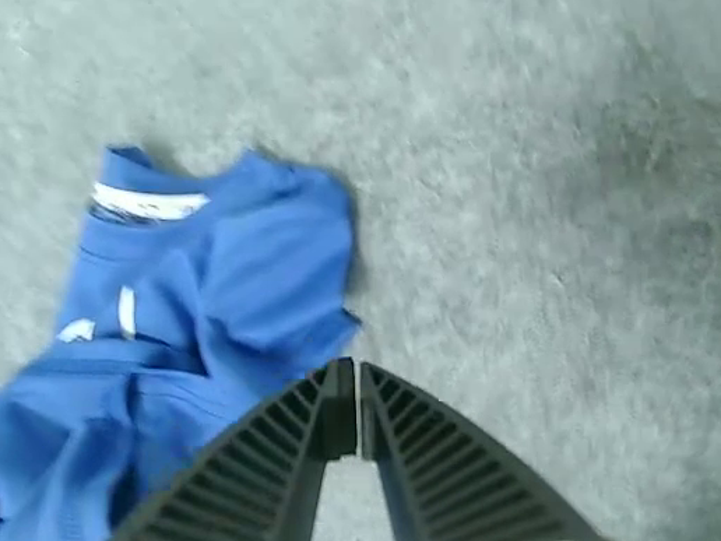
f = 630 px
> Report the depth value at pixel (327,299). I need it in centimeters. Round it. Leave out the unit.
29
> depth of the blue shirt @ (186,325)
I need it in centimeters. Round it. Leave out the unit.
31
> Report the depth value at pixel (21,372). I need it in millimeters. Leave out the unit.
313
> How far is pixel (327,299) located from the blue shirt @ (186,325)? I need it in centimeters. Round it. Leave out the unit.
7
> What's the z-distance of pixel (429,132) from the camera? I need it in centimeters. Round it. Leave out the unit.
30
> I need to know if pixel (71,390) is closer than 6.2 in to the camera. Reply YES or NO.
NO
